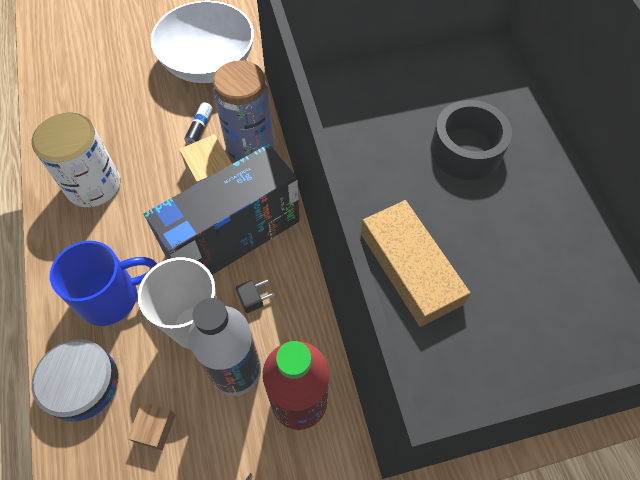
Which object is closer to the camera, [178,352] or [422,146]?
[178,352]

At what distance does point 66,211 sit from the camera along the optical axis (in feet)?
2.50

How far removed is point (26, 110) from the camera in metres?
0.84

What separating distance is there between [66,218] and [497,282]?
1.841 ft

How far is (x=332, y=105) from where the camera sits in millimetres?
847

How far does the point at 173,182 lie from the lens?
2.577 ft

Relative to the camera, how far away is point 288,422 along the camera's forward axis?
1.977 feet

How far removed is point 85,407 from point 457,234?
484mm

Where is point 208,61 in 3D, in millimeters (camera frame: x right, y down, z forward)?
(-171, -275, 886)

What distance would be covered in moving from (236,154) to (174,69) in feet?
0.52

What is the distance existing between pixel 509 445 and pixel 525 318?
0.15m

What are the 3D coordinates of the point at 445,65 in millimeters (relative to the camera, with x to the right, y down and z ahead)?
(193, -268, 885)

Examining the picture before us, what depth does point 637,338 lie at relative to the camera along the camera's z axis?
26.74 inches

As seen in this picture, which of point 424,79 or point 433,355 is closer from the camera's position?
point 433,355

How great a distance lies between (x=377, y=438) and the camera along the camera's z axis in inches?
22.69

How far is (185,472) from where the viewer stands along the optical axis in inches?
24.07

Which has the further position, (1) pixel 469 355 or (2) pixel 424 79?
(2) pixel 424 79
